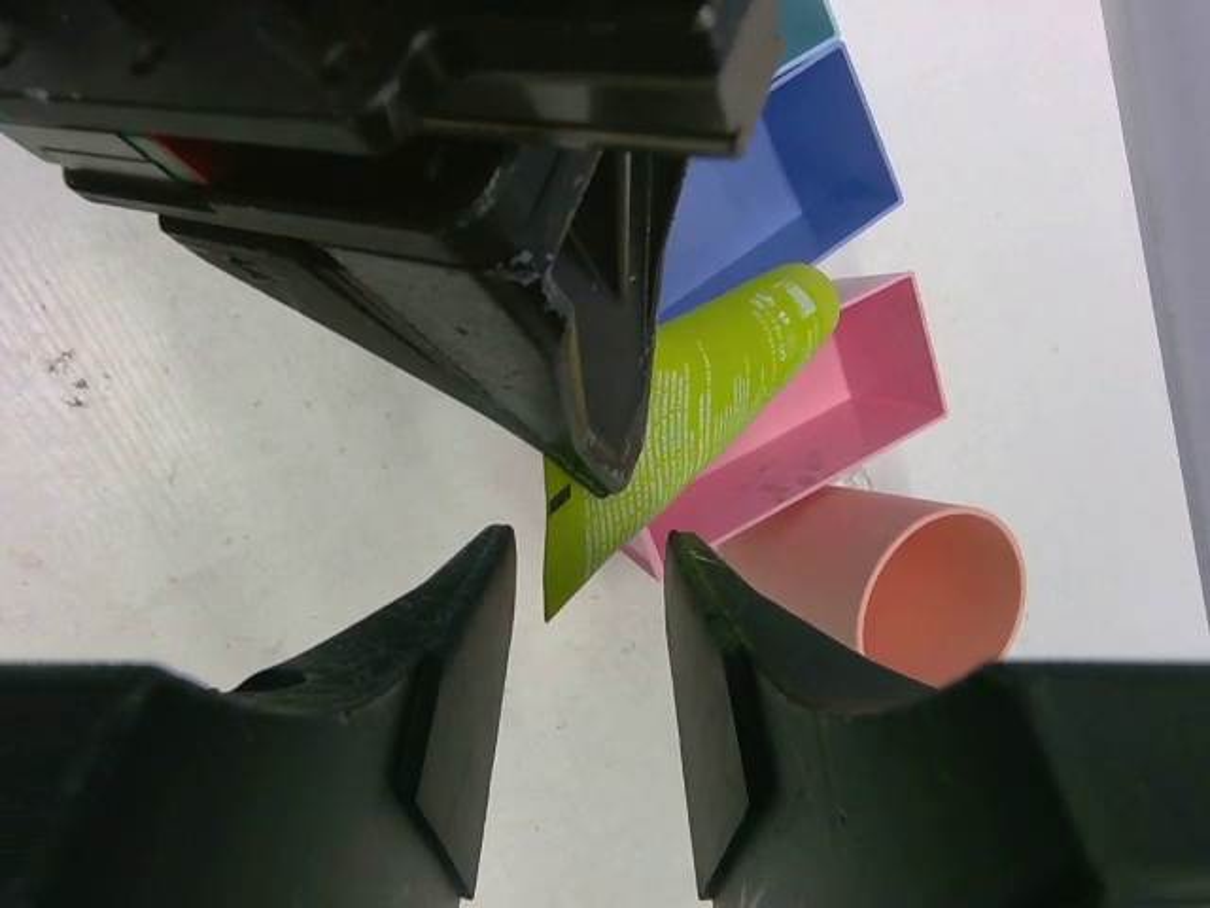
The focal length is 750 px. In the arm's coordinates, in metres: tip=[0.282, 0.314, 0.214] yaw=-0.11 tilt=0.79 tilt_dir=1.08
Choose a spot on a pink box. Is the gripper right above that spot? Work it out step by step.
Pink box: pixel (851, 407)
Spot straight below the gripper: (586, 545)
Gap right in the picture: about 0.221 m
Gap up in the picture: about 0.006 m
Picture right, in the arm's axes = (cos(yaw), sin(yaw)) = (cos(-0.11), sin(-0.11)) = (0.994, -0.110)
Picture up, in the arm's axes = (-sin(yaw), cos(yaw)) = (0.110, 0.994)
Move = gap right * picture right + gap up * picture up = 0.221 * (0.994, -0.110) + 0.006 * (0.110, 0.994) = (0.220, -0.018) m
New position = tip + move = (0.282, 0.314) + (0.220, -0.018) = (0.502, 0.296) m
Length of the move = sqrt(0.220^2 + (-0.018)^2) = 0.221 m
Lined up (within 0.02 m)? 0.221 >= 0.02, so no
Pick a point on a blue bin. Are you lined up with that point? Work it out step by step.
Blue bin: pixel (785, 180)
Spot straight below the gripper: (586, 545)
Gap right in the picture: about 0.181 m
Gap up in the picture: about 0.123 m
Picture right, in the arm's axes = (cos(yaw), sin(yaw)) = (cos(-0.11), sin(-0.11)) = (0.994, -0.110)
Picture up, in the arm's axes = (-sin(yaw), cos(yaw)) = (0.110, 0.994)
Move = gap right * picture right + gap up * picture up = 0.181 * (0.994, -0.110) + 0.123 * (0.110, 0.994) = (0.193, 0.102) m
New position = tip + move = (0.282, 0.314) + (0.193, 0.102) = (0.475, 0.416) m
Length of the move = sqrt(0.193^2 + 0.102^2) = 0.218 m
Lined up (within 0.02 m)? 0.218 >= 0.02, so no
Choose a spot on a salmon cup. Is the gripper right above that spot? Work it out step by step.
Salmon cup: pixel (936, 587)
Spot straight below the gripper: (586, 545)
Gap right in the picture: about 0.215 m
Gap up in the picture: about -0.071 m
Picture right, in the arm's axes = (cos(yaw), sin(yaw)) = (cos(-0.11), sin(-0.11)) = (0.994, -0.110)
Picture up, in the arm's axes = (-sin(yaw), cos(yaw)) = (0.110, 0.994)
Move = gap right * picture right + gap up * picture up = 0.215 * (0.994, -0.110) + (-0.071) * (0.110, 0.994) = (0.206, -0.094) m
New position = tip + move = (0.282, 0.314) + (0.206, -0.094) = (0.488, 0.220) m
Length of the move = sqrt(0.206^2 + (-0.094)^2) = 0.226 m
Lined up (within 0.02 m)? 0.226 >= 0.02, so no
